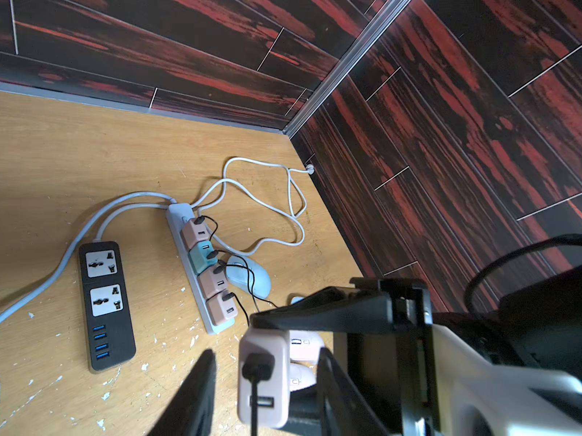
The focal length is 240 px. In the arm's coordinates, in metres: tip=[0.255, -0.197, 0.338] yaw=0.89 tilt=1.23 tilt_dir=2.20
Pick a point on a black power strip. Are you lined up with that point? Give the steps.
Black power strip: at (108, 320)
Spot straight below the gripper: (111, 409)
Gap right in the image ≈ -0.038 m
Gap up in the image ≈ 0.086 m
Image right, in the arm's axes = (cos(yaw), sin(yaw)) = (cos(0.89), sin(0.89)) = (0.629, 0.777)
Image up, in the arm's axes = (-sin(yaw), cos(yaw)) = (-0.777, 0.629)
Move = gap right · image right + gap up · image up = -0.038 · (0.629, 0.777) + 0.086 · (-0.777, 0.629) = (-0.091, 0.025) m
New position = tip + move = (0.255, -0.197) + (-0.091, 0.025) = (0.164, -0.172) m
Distance to move = √((-0.091)² + 0.025²) = 0.094 m
Lined up (within 0.02 m)? 0.094 ≥ 0.02, so no
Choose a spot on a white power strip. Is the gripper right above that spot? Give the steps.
White power strip: at (178, 214)
Spot straight below the gripper: (111, 409)
Gap right in the image ≈ 0.015 m
Gap up in the image ≈ 0.276 m
Image right, in the arm's axes = (cos(yaw), sin(yaw)) = (cos(0.89), sin(0.89)) = (0.629, 0.777)
Image up, in the arm's axes = (-sin(yaw), cos(yaw)) = (-0.777, 0.629)
Move = gap right · image right + gap up · image up = 0.015 · (0.629, 0.777) + 0.276 · (-0.777, 0.629) = (-0.205, 0.185) m
New position = tip + move = (0.255, -0.197) + (-0.205, 0.185) = (0.050, -0.012) m
Distance to move = √((-0.205)² + 0.185²) = 0.276 m
Lined up (within 0.02 m)? 0.276 ≥ 0.02, so no
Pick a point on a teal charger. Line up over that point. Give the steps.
Teal charger: at (203, 247)
Spot straight below the gripper: (111, 409)
Gap right in the image ≈ 0.058 m
Gap up in the image ≈ 0.203 m
Image right, in the arm's axes = (cos(yaw), sin(yaw)) = (cos(0.89), sin(0.89)) = (0.629, 0.777)
Image up, in the arm's axes = (-sin(yaw), cos(yaw)) = (-0.777, 0.629)
Move = gap right · image right + gap up · image up = 0.058 · (0.629, 0.777) + 0.203 · (-0.777, 0.629) = (-0.121, 0.173) m
New position = tip + move = (0.255, -0.197) + (-0.121, 0.173) = (0.134, -0.024) m
Distance to move = √((-0.121)² + 0.173²) = 0.211 m
Lined up to begin with (within 0.02 m)? 0.211 ≥ 0.02, so no
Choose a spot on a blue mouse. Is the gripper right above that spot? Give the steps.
Blue mouse: at (236, 274)
Spot straight below the gripper: (111, 409)
Gap right in the image ≈ 0.146 m
Gap up in the image ≈ 0.197 m
Image right, in the arm's axes = (cos(yaw), sin(yaw)) = (cos(0.89), sin(0.89)) = (0.629, 0.777)
Image up, in the arm's axes = (-sin(yaw), cos(yaw)) = (-0.777, 0.629)
Move = gap right · image right + gap up · image up = 0.146 · (0.629, 0.777) + 0.197 · (-0.777, 0.629) = (-0.061, 0.237) m
New position = tip + move = (0.255, -0.197) + (-0.061, 0.237) = (0.194, 0.040) m
Distance to move = √((-0.061)² + 0.237²) = 0.245 m
Lined up (within 0.02 m)? 0.245 ≥ 0.02, so no
